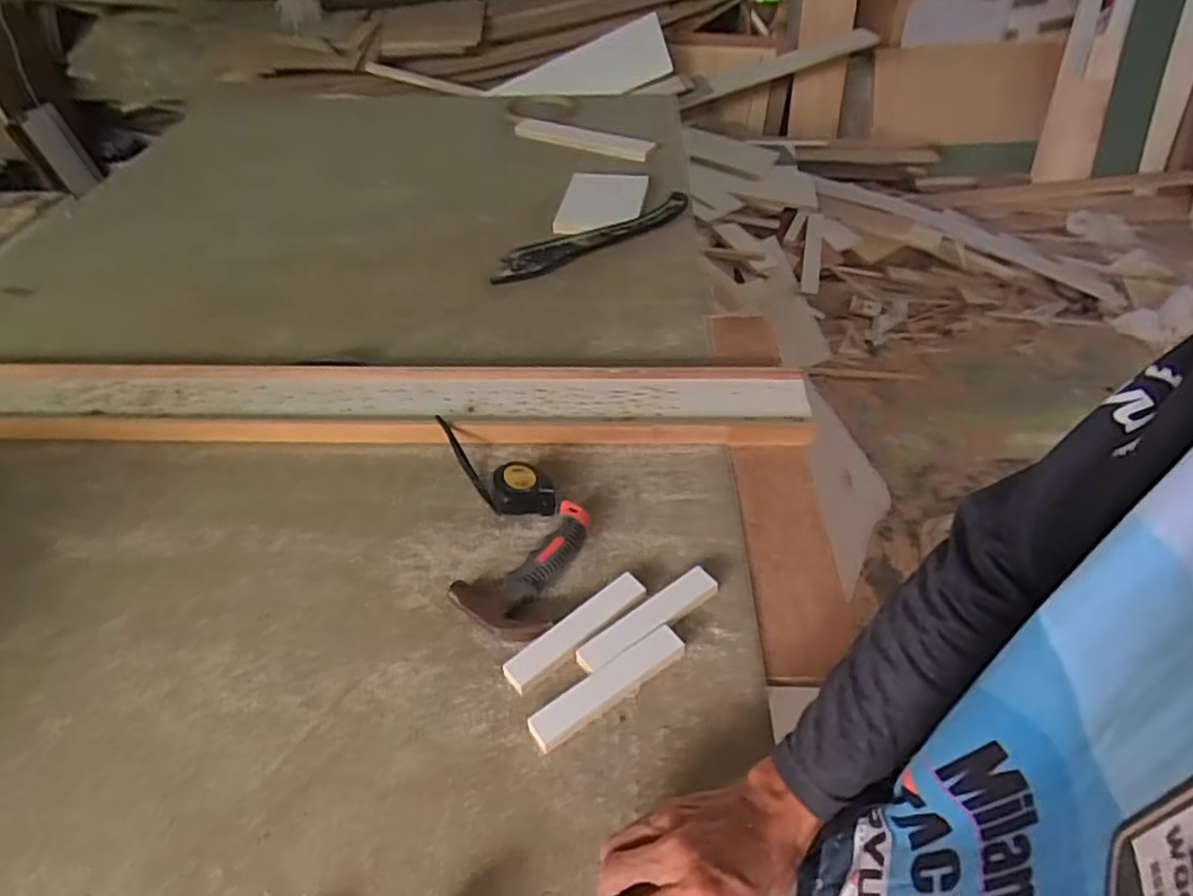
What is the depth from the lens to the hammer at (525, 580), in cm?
67.3
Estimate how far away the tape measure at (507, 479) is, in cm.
77.3
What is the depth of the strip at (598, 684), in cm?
58.5
